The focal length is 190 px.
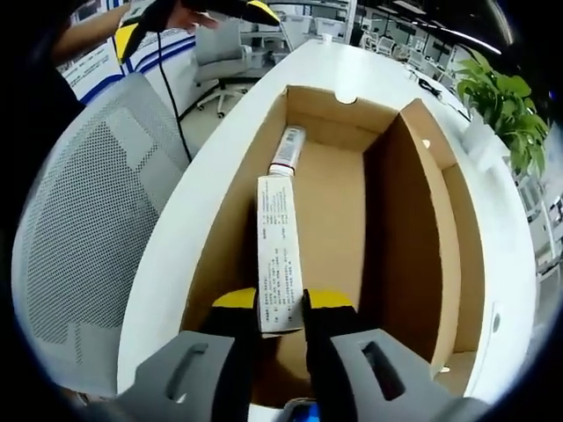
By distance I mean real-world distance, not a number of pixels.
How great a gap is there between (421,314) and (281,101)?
0.25 meters

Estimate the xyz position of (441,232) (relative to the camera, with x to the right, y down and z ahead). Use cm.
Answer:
(12.3, 1.8, 10.3)

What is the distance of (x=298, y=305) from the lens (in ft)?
0.34

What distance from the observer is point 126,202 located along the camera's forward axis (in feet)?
0.74

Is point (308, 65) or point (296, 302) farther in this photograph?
point (308, 65)

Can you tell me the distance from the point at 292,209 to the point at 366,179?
14.6 centimetres

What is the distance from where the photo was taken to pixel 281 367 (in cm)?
12.5

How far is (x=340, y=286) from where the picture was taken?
16.7 centimetres

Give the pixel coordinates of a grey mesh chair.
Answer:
(84,211)

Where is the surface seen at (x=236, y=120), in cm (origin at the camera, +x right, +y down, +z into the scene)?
(-8.2, -15.8, 29.8)

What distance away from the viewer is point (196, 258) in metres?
0.18

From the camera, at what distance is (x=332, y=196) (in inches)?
8.63

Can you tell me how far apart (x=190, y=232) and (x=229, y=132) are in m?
0.18

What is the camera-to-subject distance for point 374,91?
411mm

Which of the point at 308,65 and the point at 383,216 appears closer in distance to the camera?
the point at 383,216

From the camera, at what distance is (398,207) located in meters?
0.17

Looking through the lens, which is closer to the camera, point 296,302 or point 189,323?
point 189,323

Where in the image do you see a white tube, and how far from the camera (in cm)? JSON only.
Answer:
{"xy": [288, 148], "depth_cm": 21.6}

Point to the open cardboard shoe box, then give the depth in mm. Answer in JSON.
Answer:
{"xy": [330, 224], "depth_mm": 200}

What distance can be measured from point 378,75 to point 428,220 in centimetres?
73.6
